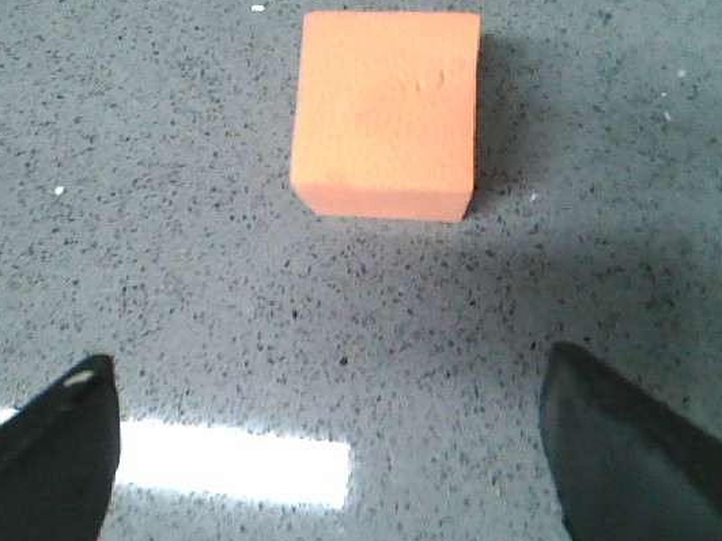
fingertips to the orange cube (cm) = 1.6 right, 3.6 up and 12.5 forward
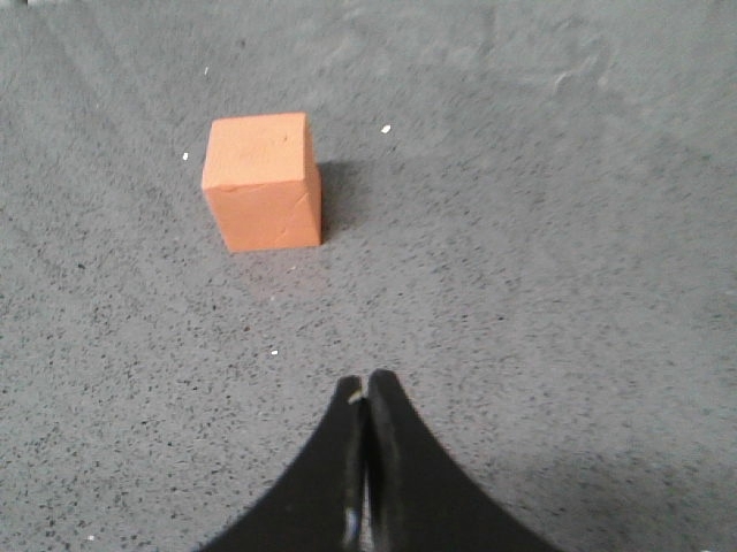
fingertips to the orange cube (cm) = 6.5 left, 0.4 up and 22.3 forward
